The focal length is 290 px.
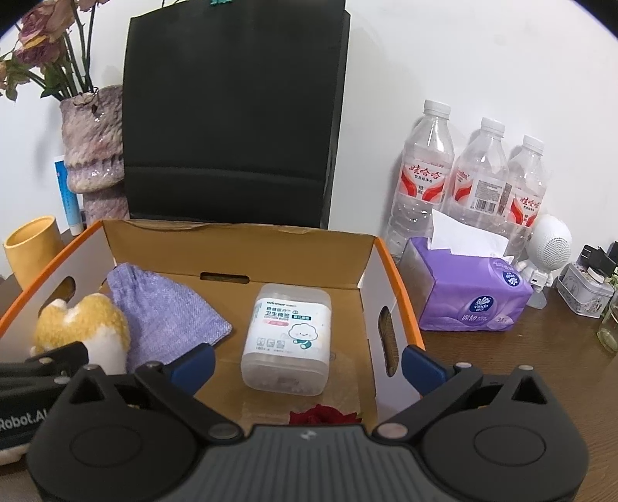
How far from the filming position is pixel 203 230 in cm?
28.8

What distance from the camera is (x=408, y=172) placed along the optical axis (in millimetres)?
307

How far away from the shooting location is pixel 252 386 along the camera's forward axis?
0.210 meters

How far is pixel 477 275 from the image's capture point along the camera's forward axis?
0.846ft

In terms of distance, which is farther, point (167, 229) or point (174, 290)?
point (167, 229)

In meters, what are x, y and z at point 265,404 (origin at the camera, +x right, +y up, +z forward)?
(-0.034, -0.096, 0.204)

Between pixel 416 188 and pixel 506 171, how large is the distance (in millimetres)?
136

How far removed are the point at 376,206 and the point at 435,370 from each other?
0.331m

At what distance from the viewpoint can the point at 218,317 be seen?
24.3 centimetres

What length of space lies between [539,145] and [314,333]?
1.204 ft

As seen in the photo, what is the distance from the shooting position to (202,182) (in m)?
0.282

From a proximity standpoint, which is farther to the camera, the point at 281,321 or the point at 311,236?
the point at 311,236

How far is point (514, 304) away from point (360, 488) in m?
0.309

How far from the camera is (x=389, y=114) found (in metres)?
0.315

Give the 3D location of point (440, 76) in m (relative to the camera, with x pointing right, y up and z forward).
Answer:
(0.166, 0.257, 0.268)

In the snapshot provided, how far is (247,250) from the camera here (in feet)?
0.993

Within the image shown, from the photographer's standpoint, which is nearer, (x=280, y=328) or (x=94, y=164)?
(x=280, y=328)

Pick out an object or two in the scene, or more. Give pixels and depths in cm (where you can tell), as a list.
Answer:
- clear cotton-swab box [290, 332]
- yellow-and-white plush toy [81, 324]: 16.8 cm
- open cardboard box [390, 270]: 24.1 cm
- purple cloth pouch [162, 309]: 24.4 cm
- purple tissue pack [471, 297]: 25.6 cm
- white speaker [549, 251]: 29.9 cm
